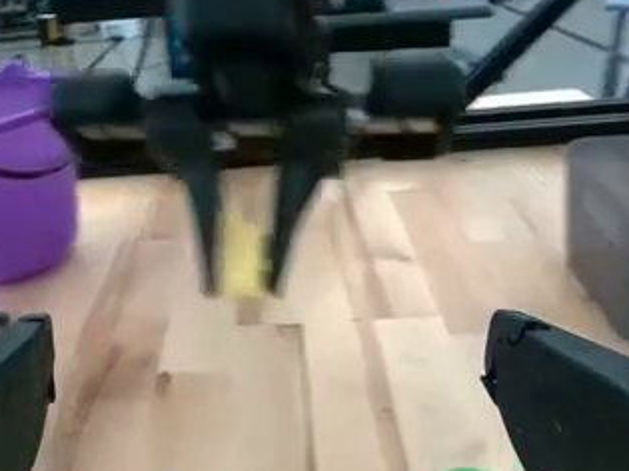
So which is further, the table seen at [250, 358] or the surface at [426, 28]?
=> the surface at [426, 28]
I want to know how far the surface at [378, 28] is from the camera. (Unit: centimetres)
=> 108.7 cm
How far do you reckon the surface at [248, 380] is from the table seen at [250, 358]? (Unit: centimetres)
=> 2.1 cm
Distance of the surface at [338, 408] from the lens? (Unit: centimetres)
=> 34.9 cm
